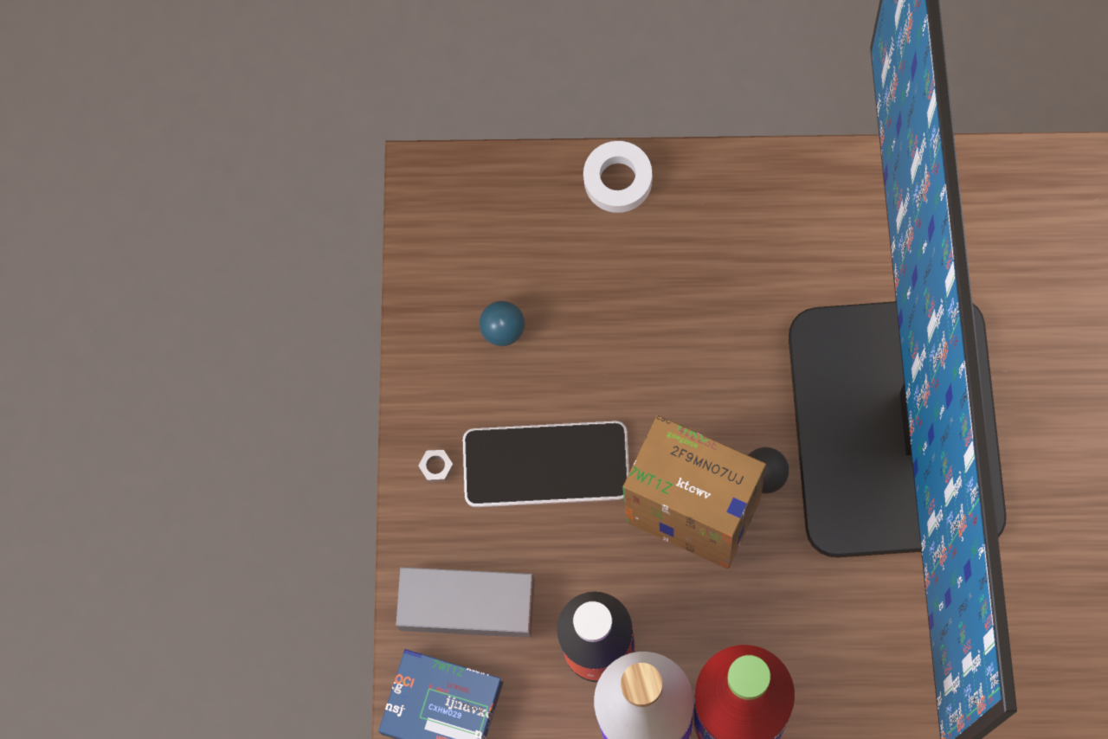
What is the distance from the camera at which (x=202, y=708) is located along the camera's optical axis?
9.440ft

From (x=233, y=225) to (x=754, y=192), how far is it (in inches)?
42.32

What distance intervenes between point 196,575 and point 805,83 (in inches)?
38.51

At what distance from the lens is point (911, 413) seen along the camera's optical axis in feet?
6.206

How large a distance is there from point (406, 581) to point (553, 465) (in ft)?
0.535

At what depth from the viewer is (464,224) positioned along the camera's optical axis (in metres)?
2.128

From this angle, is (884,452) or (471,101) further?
(471,101)

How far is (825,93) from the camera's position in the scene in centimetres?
302.8

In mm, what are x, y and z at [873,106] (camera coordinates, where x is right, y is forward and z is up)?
(403, 3020, 331)

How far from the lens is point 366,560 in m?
2.911

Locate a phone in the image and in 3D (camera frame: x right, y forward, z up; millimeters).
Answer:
(545, 464), at (-7, 2062, -82)

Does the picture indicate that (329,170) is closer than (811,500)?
No

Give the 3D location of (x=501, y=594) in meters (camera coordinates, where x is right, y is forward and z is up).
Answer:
(-0.044, 2.011, -0.189)

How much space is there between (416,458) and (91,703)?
0.975 metres

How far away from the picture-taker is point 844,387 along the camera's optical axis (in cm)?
206.4

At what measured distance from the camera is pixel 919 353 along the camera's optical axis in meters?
1.811

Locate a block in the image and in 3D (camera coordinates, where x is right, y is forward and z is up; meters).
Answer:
(465, 602), at (-0.074, 2.011, -0.196)

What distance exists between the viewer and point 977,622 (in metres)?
1.597

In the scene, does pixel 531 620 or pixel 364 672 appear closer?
pixel 531 620
